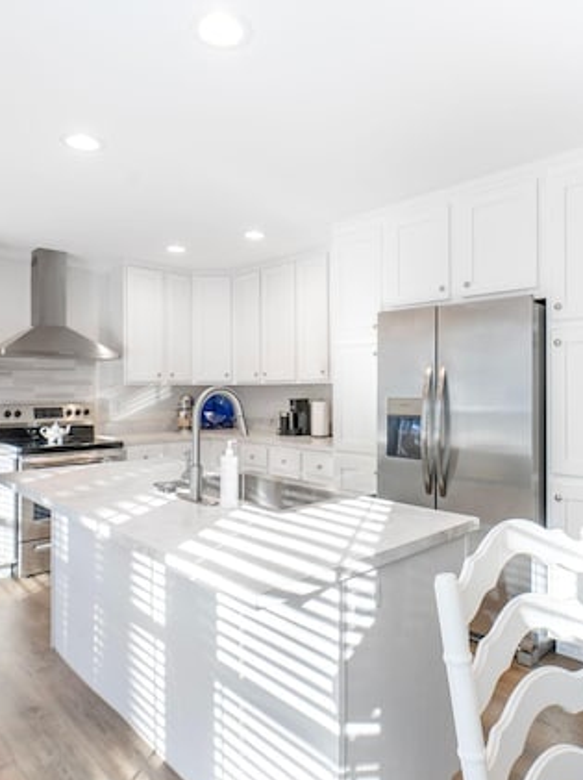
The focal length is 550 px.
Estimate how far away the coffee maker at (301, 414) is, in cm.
466.8
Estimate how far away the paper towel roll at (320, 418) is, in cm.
450.6
